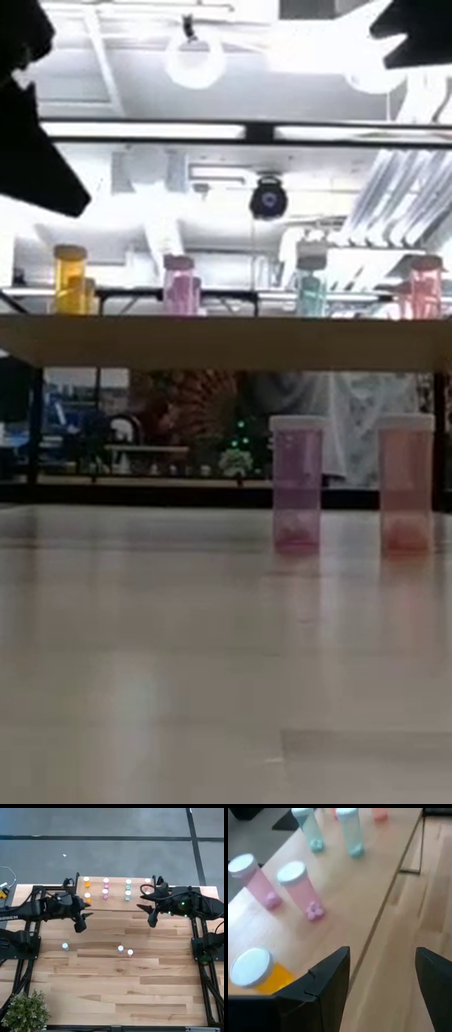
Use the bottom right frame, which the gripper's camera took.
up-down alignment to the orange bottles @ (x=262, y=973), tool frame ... 15 mm down
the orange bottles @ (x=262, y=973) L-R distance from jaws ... 74 mm left
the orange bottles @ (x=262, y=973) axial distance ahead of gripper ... 6 mm
